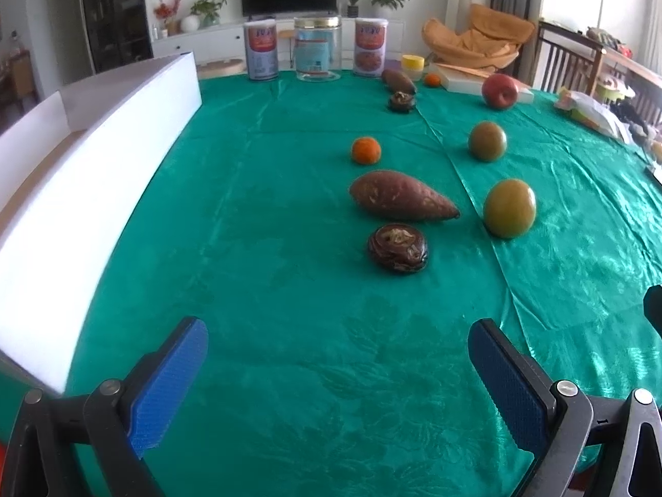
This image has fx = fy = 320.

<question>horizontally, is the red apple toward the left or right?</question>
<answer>Right</answer>
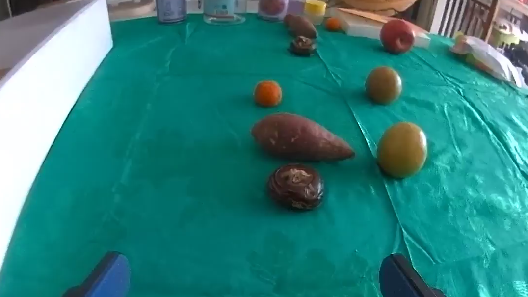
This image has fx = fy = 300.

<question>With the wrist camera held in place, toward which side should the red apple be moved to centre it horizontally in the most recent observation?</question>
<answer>Left</answer>
